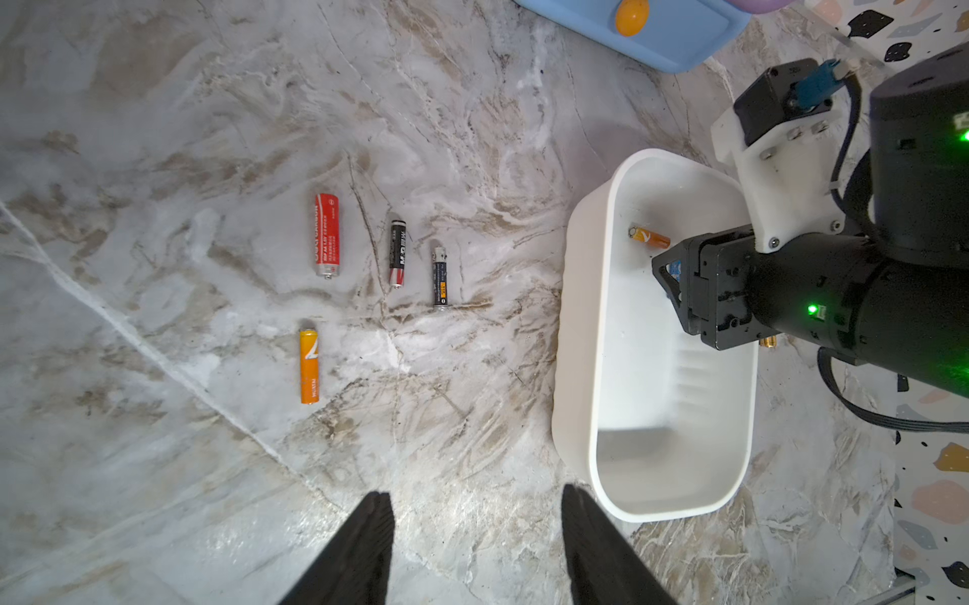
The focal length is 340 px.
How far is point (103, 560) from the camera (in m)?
0.18
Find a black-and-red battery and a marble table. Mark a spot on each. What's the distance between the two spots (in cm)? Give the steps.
Black-and-red battery: at (396, 253), depth ≈ 23.1 cm
Marble table: at (157, 472), depth ≈ 18.9 cm
Difference in the image plane ≈ 17.4 cm
Depth difference = 23.1 - 18.9 = 4.2 cm
Distance = √(difference in the image plane² + depth difference²) = √(17.4² + 4.2²) = 17.9 cm
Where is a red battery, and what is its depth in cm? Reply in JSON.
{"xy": [327, 235], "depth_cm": 21.2}
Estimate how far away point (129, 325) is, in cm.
18.6
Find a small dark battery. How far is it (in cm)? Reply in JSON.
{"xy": [438, 278], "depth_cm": 24.3}
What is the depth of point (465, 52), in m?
0.26
